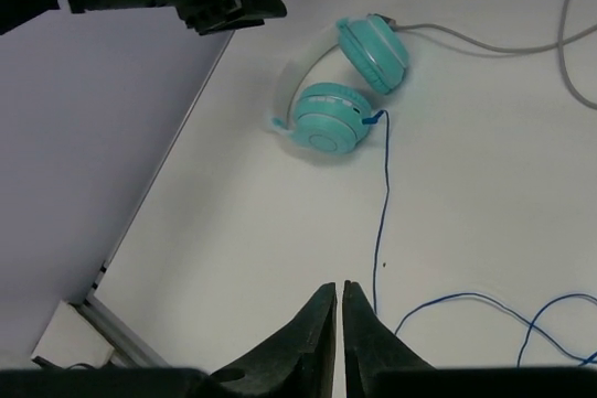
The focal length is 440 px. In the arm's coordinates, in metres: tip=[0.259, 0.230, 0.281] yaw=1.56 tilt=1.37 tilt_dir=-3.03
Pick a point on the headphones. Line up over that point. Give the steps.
Headphones: at (332, 121)
Where the gripper would land: (505, 382)
Gap right in the picture ≈ -0.118 m
Gap up in the picture ≈ 0.258 m
Picture right, in the arm's axes = (cos(yaw), sin(yaw)) = (cos(1.56), sin(1.56)) = (0.011, 1.000)
Picture up, in the arm's axes = (-sin(yaw), cos(yaw)) = (-1.000, 0.011)
Move = gap right × picture right + gap up × picture up = -0.118 × (0.011, 1.000) + 0.258 × (-1.000, 0.011) = (-0.259, -0.115) m
Goal = tip + move = (0.259, 0.230) + (-0.259, -0.115) = (0.000, 0.115) m
Distance to move = √((-0.259)² + (-0.115)²) = 0.283 m
Lined up to begin with (within 0.02 m)? 0.283 ≥ 0.02, so no
